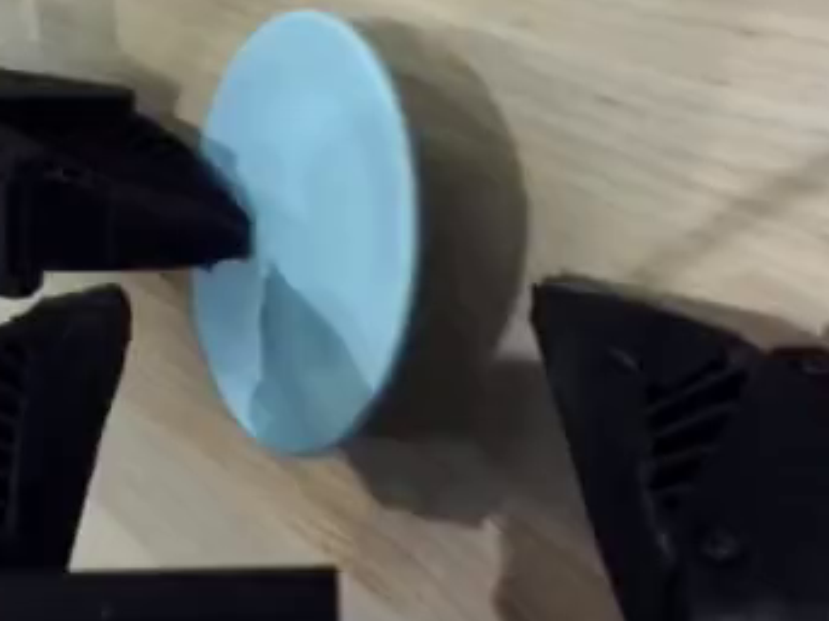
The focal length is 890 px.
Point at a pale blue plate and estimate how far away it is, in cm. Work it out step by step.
Pixel: (305, 143)
Edges: (296, 453), (319, 12)
Size in the image = √((319 - 296)² + (453 - 12)²) = 442 px
Actual size ≈ 11.0 cm
Depth = focal length · actual size / size in the image = 890 · 11.0 / 442 = 22.1 cm
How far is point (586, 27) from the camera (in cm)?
20.6
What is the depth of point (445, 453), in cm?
23.1
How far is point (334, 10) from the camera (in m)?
0.249
